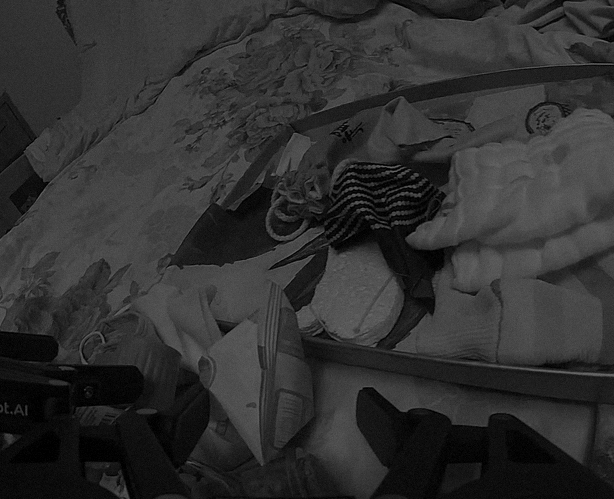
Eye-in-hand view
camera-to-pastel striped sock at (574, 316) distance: 10.0 centimetres
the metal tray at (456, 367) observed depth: 12.8 centimetres
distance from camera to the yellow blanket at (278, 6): 59.1 centimetres
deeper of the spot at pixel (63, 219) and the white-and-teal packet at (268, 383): The spot at pixel (63, 219)
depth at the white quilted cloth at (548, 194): 12.7 centimetres
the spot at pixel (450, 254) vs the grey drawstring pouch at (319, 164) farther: The grey drawstring pouch at (319, 164)
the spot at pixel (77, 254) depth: 40.4 centimetres
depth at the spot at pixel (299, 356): 15.6 centimetres
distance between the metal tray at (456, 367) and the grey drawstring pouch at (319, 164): 18.5 centimetres
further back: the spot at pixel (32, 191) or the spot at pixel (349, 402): The spot at pixel (32, 191)
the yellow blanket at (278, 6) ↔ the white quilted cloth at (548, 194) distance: 64.6 centimetres
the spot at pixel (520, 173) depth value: 14.9 centimetres
